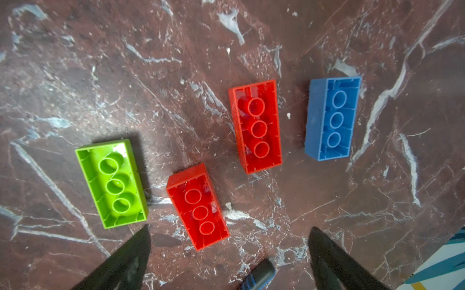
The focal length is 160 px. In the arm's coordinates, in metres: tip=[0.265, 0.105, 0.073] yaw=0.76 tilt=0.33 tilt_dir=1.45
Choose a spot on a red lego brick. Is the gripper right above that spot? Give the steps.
Red lego brick: at (189, 188)
Going straight down, the gripper lands at: (215, 190)
Gap right in the picture ≈ -0.022 m
Gap up in the picture ≈ 0.007 m
Picture right, in the arm's axes = (cos(yaw), sin(yaw)) = (cos(0.76), sin(0.76)) = (0.725, 0.689)
Picture up, in the arm's axes = (-sin(yaw), cos(yaw)) = (-0.689, 0.725)
Move = gap right · picture right + gap up · picture up = -0.022 · (0.725, 0.689) + 0.007 · (-0.689, 0.725) = (-0.021, -0.010) m
Target = tip + move = (0.265, 0.105) + (-0.021, -0.010) = (0.244, 0.095) m
Length of the move = √((-0.021)² + (-0.010)²) = 0.023 m
Lined up (within 0.02 m)? 0.023 ≥ 0.02, so no
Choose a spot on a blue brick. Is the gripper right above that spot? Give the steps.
Blue brick: at (333, 94)
Going straight down, the gripper lands at: (215, 190)
Gap right in the picture ≈ 0.095 m
Gap up in the picture ≈ 0.075 m
Picture right, in the arm's axes = (cos(yaw), sin(yaw)) = (cos(0.76), sin(0.76)) = (0.725, 0.689)
Picture up, in the arm's axes = (-sin(yaw), cos(yaw)) = (-0.689, 0.725)
Move = gap right · picture right + gap up · picture up = 0.095 · (0.725, 0.689) + 0.075 · (-0.689, 0.725) = (0.017, 0.120) m
Target = tip + move = (0.265, 0.105) + (0.017, 0.120) = (0.282, 0.225) m
Length of the move = √(0.017² + 0.120²) = 0.121 m
Lined up (within 0.02 m)? 0.121 ≥ 0.02, so no
